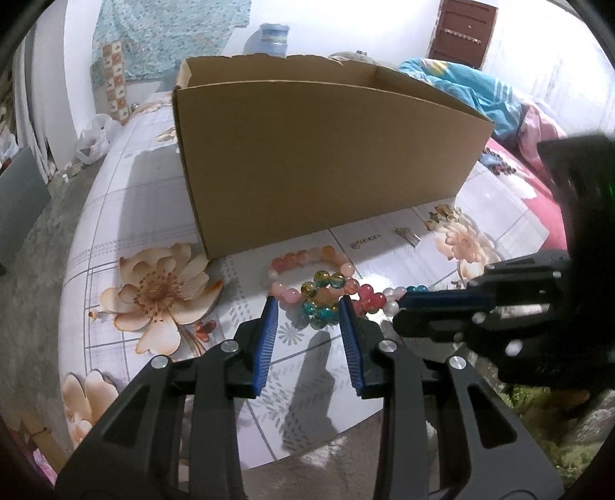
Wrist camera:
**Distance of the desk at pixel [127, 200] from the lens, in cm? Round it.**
17

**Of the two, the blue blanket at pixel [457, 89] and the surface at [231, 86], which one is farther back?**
blue blanket at pixel [457, 89]

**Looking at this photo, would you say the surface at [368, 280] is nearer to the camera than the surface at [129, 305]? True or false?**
false

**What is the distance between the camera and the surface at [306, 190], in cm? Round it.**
14

